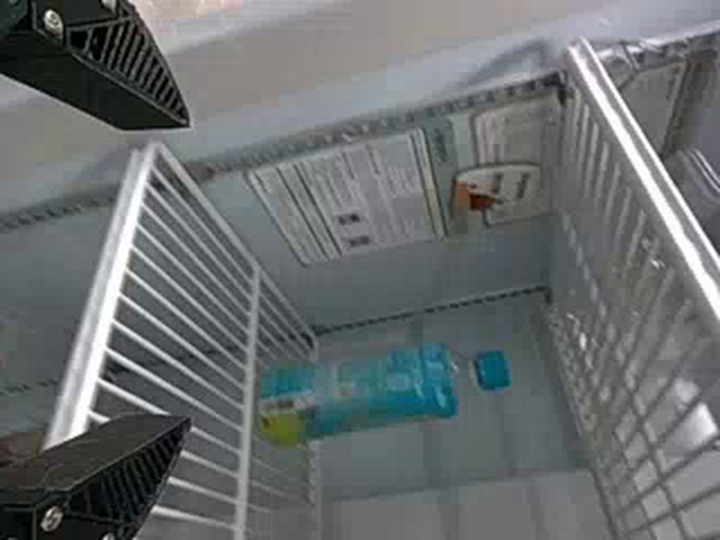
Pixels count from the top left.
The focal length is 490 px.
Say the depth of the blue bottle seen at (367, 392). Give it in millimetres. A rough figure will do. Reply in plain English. I'd say 381 millimetres.
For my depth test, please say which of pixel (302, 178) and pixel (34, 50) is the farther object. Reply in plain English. Pixel (302, 178), it's more distant.
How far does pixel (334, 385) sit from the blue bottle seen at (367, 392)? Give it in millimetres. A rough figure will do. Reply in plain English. roughly 28 millimetres
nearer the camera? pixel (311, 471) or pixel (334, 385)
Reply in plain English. Pixel (334, 385), it seems.
